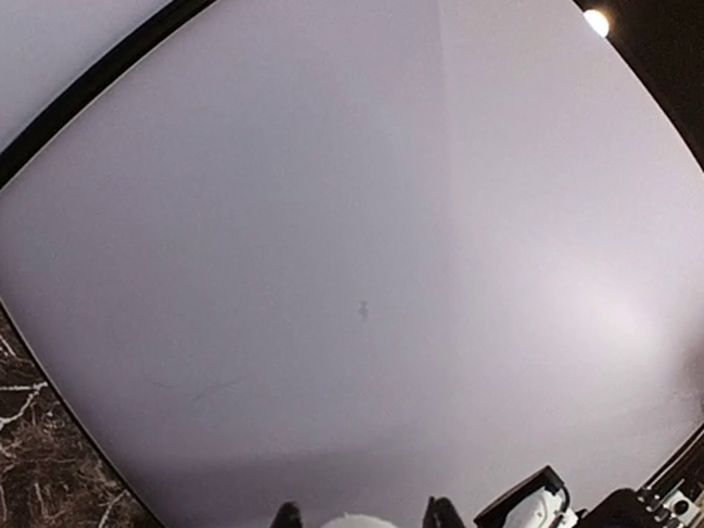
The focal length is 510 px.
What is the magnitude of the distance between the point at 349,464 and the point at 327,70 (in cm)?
54.2

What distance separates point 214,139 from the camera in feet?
2.211

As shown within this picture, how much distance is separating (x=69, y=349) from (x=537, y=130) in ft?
2.434

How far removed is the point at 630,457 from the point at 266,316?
1.913 ft

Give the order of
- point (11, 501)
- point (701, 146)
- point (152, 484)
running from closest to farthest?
point (11, 501) → point (152, 484) → point (701, 146)

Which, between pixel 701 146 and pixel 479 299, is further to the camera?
pixel 701 146

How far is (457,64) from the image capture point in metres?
0.676

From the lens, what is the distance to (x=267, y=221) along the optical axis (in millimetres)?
671

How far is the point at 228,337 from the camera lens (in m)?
0.667

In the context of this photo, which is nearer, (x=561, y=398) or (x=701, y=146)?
(x=561, y=398)

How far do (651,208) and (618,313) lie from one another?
16.7cm

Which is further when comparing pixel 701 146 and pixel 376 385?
pixel 701 146

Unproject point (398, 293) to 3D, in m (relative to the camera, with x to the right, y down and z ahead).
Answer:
(0.062, 0.038, 0.670)

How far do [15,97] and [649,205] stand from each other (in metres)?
0.921

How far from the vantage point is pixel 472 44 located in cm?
67.7

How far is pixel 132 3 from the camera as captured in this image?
598 millimetres

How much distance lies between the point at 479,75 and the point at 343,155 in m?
0.227

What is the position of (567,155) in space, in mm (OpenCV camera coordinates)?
(306, -152, 673)

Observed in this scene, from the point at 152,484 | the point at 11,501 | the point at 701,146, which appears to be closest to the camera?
the point at 11,501

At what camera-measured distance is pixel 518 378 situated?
66.9cm

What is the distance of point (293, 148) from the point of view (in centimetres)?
67.4

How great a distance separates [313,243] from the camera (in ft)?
2.201

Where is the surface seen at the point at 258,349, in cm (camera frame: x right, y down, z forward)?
(-12.3, 11.4, 66.7)
